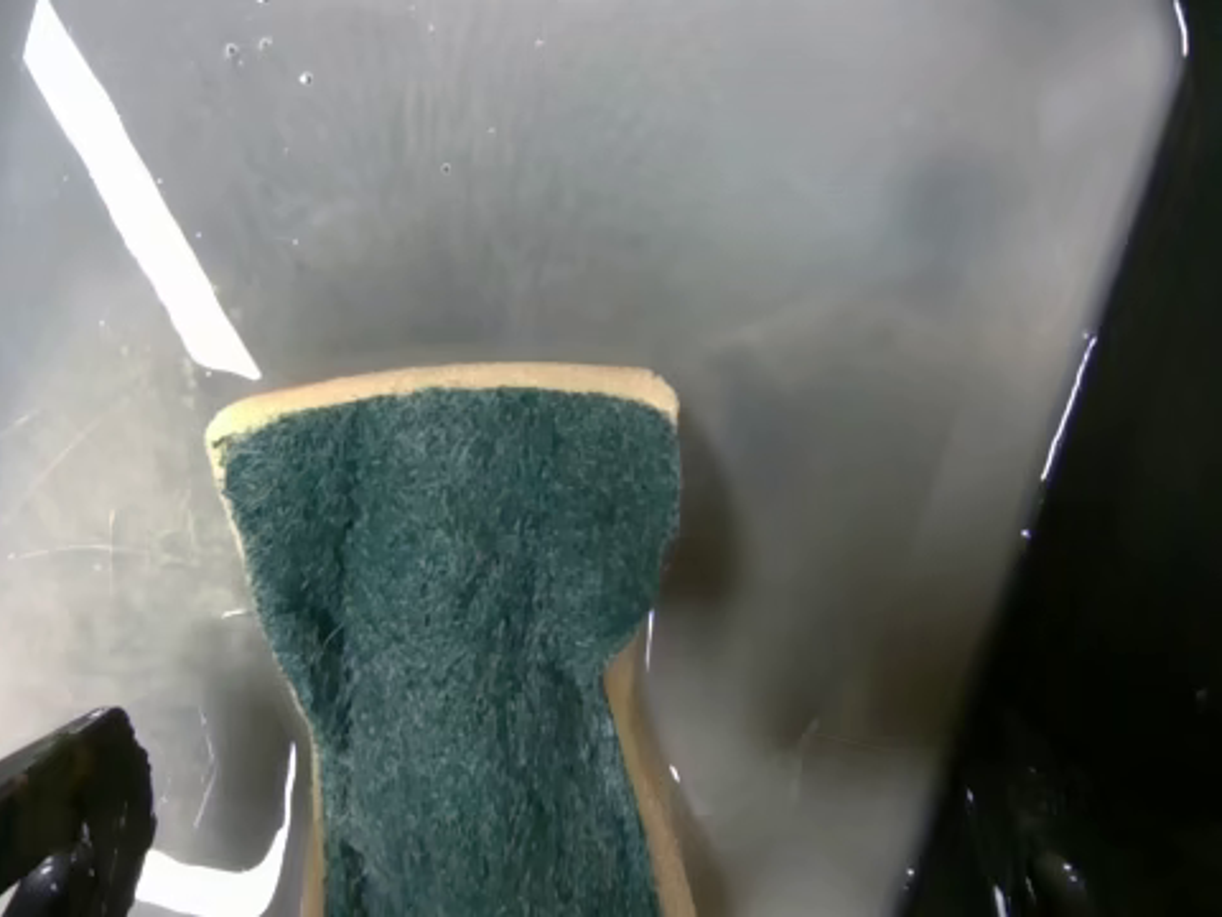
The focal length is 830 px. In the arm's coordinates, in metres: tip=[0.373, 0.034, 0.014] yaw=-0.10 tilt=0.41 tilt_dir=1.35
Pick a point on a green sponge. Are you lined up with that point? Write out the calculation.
Green sponge: at (459, 612)
Going straight down, the gripper lands at: (550, 752)
Error right in the picture ≈ -0.010 m
Error up in the picture ≈ 0.018 m
Picture right, in the arm's axes = (cos(yaw), sin(yaw)) = (cos(-0.10), sin(-0.10)) = (0.995, -0.100)
Picture up, in the arm's axes = (-sin(yaw), cos(yaw)) = (0.100, 0.995)
Move = error right × picture right + error up × picture up = -0.010 × (0.995, -0.100) + 0.018 × (0.100, 0.995) = (-0.008, 0.019) m
Goal = tip + move = (0.373, 0.034) + (-0.008, 0.019) = (0.365, 0.053) m
Length of the move = √((-0.008)² + 0.019²) = 0.021 m
Lined up (within 0.02 m)? 0.021 ≥ 0.02, so no
